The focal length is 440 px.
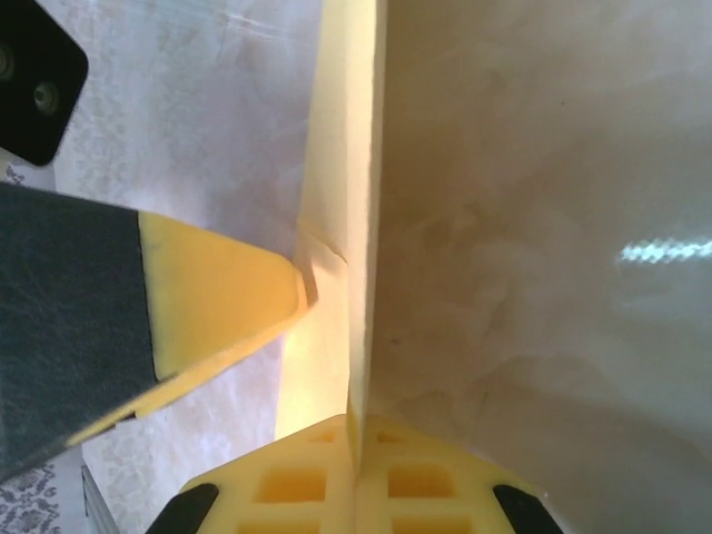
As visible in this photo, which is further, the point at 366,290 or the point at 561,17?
the point at 366,290

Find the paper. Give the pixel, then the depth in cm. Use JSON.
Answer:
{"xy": [339, 168], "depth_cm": 11.8}

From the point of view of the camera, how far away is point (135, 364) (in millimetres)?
75

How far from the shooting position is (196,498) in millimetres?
60

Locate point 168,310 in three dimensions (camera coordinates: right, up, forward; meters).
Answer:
(-0.034, -0.007, 0.079)

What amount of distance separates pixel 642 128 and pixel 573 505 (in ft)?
0.216

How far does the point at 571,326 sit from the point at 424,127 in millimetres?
52

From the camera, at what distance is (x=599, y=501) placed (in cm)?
7.5

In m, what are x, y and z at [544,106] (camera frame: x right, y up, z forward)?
(0.034, 0.029, 0.077)

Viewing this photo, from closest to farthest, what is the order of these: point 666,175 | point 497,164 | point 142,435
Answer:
point 666,175
point 497,164
point 142,435

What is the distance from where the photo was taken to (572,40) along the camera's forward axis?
0.073m

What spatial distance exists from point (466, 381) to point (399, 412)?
0.079ft

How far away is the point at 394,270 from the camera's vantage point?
0.109 meters

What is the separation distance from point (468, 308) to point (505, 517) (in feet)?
0.146

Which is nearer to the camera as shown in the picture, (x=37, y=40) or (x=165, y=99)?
(x=37, y=40)

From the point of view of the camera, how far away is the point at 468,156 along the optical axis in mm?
90

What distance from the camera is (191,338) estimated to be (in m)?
0.080

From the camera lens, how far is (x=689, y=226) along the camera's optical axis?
63mm
